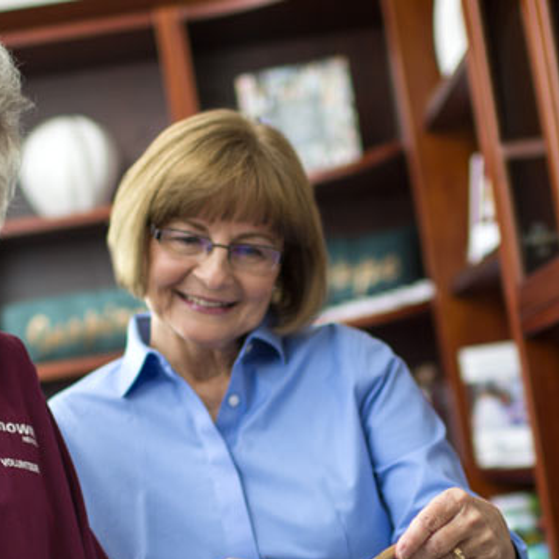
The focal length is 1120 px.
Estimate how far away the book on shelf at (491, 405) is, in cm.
271.3
